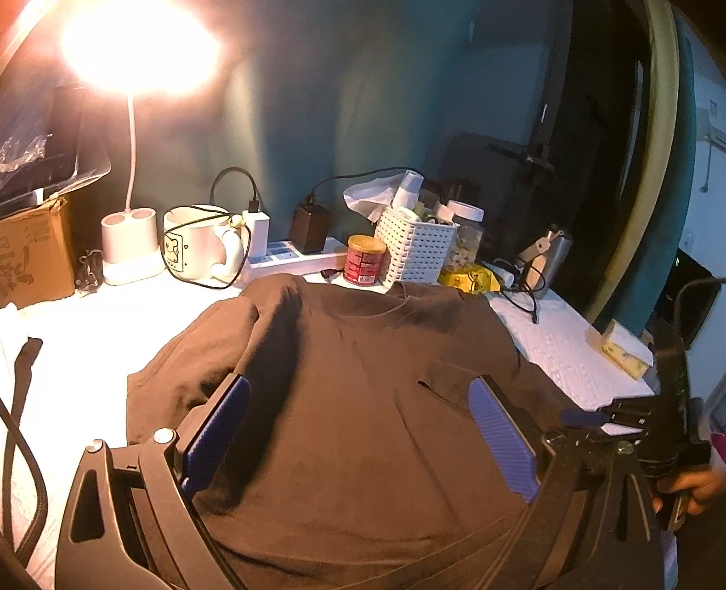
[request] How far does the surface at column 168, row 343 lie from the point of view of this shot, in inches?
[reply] 8.6
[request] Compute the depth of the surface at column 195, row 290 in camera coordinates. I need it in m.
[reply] 0.316
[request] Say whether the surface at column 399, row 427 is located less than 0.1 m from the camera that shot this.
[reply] No
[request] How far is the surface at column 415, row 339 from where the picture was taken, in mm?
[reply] 330
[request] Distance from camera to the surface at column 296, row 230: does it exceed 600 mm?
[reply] No
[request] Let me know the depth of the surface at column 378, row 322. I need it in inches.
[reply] 13.4
